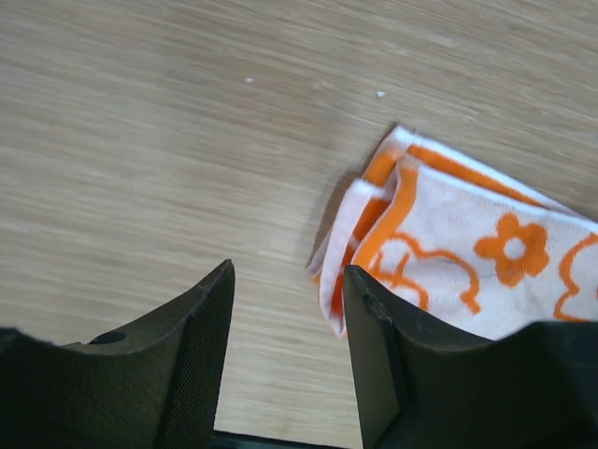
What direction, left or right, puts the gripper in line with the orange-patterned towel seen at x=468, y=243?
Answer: right
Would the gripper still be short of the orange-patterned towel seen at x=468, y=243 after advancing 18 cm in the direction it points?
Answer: no
